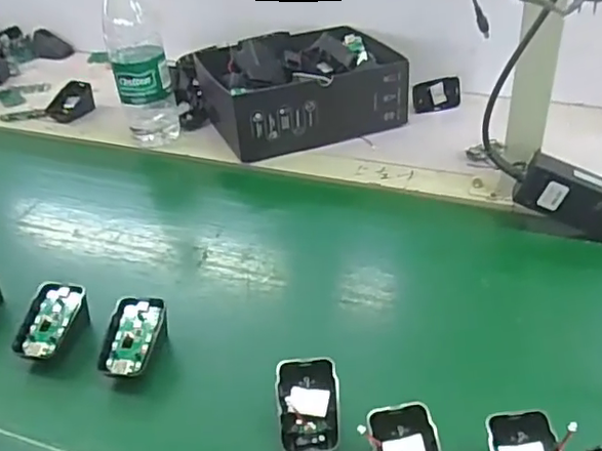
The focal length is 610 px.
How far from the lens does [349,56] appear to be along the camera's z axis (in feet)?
2.74

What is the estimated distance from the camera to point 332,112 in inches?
30.50

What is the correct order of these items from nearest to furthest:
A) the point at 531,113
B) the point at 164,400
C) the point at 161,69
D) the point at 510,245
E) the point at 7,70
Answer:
the point at 164,400 < the point at 531,113 < the point at 510,245 < the point at 161,69 < the point at 7,70

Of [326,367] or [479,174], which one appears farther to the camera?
[479,174]

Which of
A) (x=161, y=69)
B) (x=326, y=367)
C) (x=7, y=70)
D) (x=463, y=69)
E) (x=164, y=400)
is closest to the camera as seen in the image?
(x=326, y=367)

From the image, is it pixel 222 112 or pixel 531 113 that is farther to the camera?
pixel 222 112

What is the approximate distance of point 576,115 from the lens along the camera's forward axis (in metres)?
0.84

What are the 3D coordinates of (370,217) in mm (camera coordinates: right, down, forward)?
(78, -9, 673)

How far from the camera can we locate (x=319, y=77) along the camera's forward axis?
0.77 metres

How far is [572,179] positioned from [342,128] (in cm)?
31.0

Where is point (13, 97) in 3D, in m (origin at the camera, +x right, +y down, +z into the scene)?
(-0.456, -0.203, 0.997)

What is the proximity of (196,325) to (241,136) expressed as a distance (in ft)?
0.90

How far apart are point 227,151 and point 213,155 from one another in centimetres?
1.9

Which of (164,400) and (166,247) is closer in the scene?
(164,400)

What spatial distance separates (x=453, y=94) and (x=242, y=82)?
30.8 cm

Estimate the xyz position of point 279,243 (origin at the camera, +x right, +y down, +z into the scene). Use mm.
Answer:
(-22, 19, 643)

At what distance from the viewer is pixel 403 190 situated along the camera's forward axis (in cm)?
69.6

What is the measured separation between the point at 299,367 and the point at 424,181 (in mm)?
321

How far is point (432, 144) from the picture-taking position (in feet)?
2.53

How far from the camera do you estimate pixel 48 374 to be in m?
0.54

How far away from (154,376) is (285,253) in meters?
0.18

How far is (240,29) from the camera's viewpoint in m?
1.10

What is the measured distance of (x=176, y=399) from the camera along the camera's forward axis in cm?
51.0
